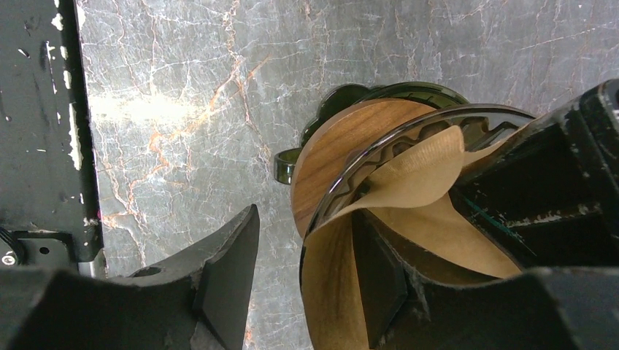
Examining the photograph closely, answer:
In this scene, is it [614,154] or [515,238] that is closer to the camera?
[614,154]

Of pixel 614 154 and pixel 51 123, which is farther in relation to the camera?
pixel 51 123

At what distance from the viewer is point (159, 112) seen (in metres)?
0.220

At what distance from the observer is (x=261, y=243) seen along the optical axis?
0.271m

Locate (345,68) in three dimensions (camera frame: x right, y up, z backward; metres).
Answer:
(0.028, 0.079, -0.232)

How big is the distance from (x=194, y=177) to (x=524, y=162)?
0.211m

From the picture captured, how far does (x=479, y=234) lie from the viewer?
0.456 ft

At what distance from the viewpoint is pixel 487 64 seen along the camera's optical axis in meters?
0.250

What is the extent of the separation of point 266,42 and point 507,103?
0.206m

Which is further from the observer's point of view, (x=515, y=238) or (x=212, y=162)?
(x=212, y=162)

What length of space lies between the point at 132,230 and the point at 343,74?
203 millimetres

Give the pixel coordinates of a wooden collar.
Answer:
(343, 146)

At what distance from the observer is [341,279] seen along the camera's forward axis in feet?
0.483

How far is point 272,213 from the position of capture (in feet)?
0.860

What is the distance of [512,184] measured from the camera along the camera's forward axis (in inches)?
4.06

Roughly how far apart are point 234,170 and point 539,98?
0.869 feet

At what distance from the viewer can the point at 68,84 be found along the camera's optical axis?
204 mm

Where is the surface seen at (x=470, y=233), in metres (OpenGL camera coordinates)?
(0.073, -0.026, -0.142)
